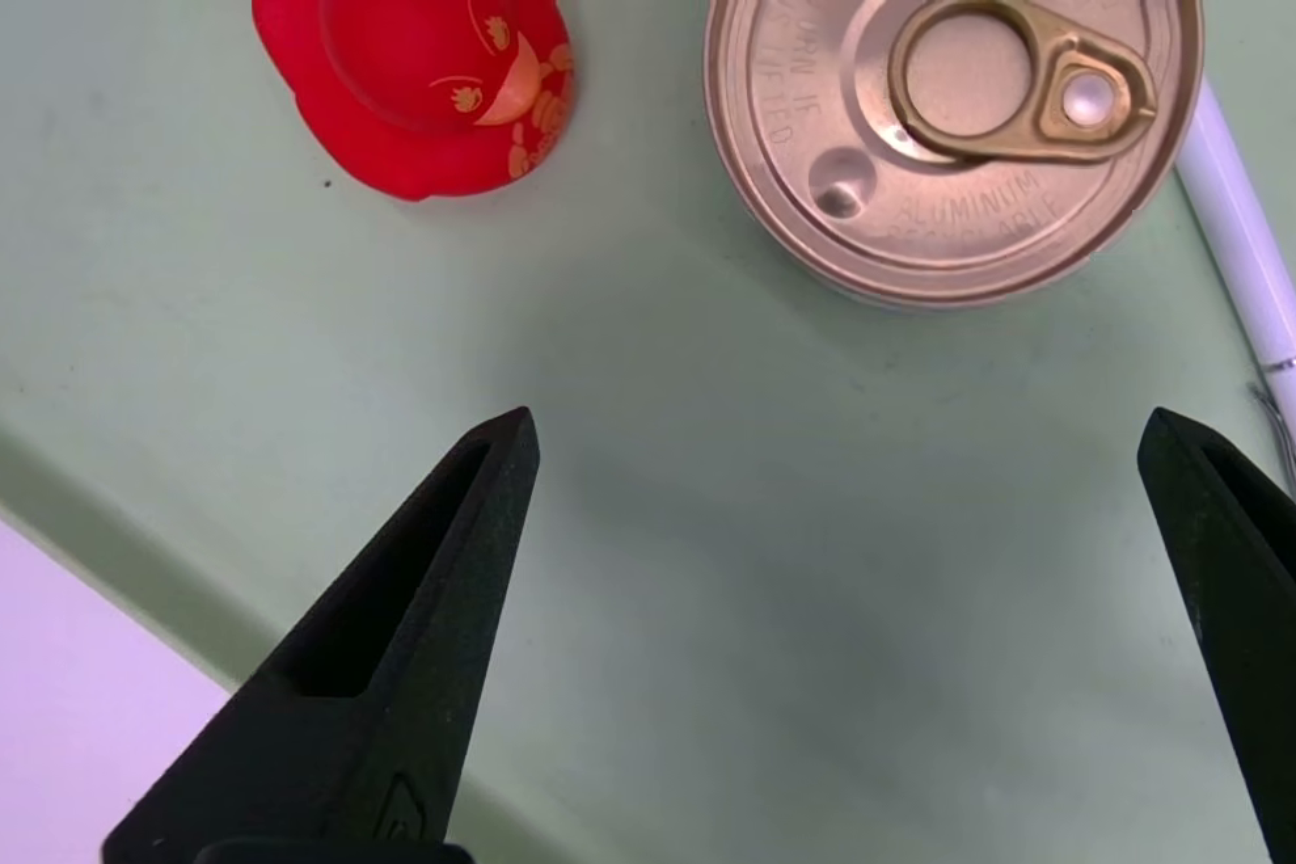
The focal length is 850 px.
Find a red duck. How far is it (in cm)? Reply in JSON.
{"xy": [422, 84], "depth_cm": 12.6}
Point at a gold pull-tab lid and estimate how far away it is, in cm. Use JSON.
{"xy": [953, 143], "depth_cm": 11.7}
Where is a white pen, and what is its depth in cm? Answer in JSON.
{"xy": [1287, 355], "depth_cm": 14.3}
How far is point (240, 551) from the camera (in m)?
0.169
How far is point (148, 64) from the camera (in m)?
0.160
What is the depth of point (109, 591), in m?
0.163
